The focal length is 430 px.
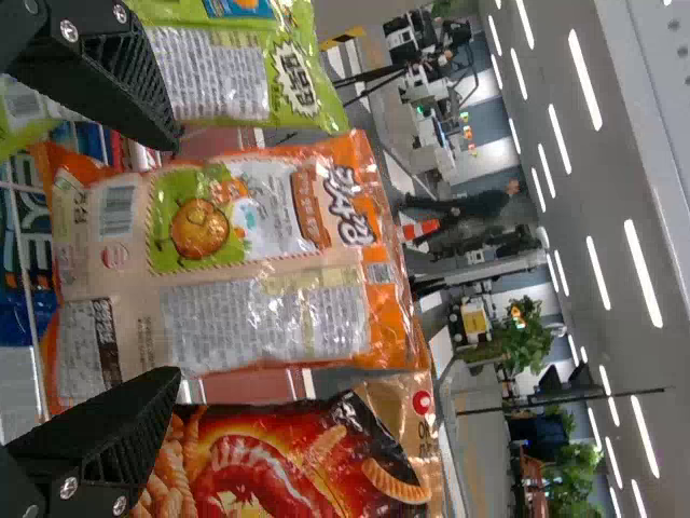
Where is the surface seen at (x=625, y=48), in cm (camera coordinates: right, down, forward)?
(15.3, -11.6, 23.4)

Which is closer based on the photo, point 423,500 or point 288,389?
point 423,500

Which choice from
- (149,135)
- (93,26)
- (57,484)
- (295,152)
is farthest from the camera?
(295,152)

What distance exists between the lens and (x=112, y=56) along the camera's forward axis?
11.5cm

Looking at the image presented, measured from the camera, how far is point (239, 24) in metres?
0.28

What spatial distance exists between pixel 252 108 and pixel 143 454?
9.01 inches

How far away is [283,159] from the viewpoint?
27.3 centimetres

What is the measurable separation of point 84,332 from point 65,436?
0.495 feet

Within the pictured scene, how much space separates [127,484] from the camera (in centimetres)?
10.4

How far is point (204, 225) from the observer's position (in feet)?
0.79

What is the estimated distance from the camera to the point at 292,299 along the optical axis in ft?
0.80

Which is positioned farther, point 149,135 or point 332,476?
point 332,476

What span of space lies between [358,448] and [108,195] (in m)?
0.20

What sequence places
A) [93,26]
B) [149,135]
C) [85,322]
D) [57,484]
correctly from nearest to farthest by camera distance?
[57,484]
[93,26]
[149,135]
[85,322]

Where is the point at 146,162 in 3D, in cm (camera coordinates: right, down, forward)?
(-17.0, -7.9, 35.4)

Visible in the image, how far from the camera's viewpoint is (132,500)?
0.11 meters

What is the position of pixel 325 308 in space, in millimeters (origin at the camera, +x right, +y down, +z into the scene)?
(-14, 30, 249)

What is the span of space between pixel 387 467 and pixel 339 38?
228.3cm

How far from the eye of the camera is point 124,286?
22.8 cm

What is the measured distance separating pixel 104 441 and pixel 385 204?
0.756 feet

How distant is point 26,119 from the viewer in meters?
0.23

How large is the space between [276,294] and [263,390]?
104 millimetres

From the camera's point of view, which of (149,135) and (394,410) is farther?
(394,410)
